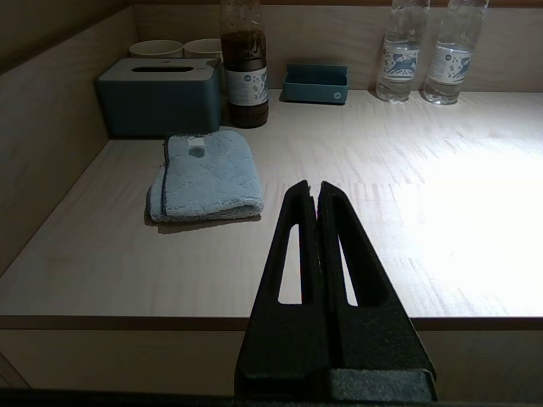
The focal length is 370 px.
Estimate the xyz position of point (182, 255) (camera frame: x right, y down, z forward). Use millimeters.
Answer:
(-87, 51, 365)

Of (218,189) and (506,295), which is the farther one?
(218,189)

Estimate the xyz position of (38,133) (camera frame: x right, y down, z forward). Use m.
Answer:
(-0.246, -0.074, 0.395)

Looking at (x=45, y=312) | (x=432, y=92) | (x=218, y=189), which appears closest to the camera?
(x=45, y=312)

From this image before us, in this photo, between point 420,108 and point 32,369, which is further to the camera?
point 420,108

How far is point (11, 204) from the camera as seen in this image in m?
0.357

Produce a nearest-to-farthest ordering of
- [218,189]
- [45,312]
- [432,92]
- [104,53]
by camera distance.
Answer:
[45,312] → [218,189] → [104,53] → [432,92]

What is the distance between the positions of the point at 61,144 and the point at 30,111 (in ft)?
0.201

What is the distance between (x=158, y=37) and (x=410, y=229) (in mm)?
545

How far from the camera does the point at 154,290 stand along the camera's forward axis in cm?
33.0

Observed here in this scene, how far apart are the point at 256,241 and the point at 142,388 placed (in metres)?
0.190

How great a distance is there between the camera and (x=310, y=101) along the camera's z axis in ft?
2.154

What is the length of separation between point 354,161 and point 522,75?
0.449 meters

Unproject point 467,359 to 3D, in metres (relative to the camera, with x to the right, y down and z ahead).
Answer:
(0.189, 0.150, 0.344)

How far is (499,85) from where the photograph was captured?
2.294ft

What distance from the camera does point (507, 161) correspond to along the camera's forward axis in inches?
19.84

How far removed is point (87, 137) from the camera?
493 millimetres

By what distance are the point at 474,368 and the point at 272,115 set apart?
0.456 m

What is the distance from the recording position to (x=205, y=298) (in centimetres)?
32.3

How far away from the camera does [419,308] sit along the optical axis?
31.3 cm

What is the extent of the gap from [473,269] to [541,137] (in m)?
0.355

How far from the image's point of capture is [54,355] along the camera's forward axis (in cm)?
34.2
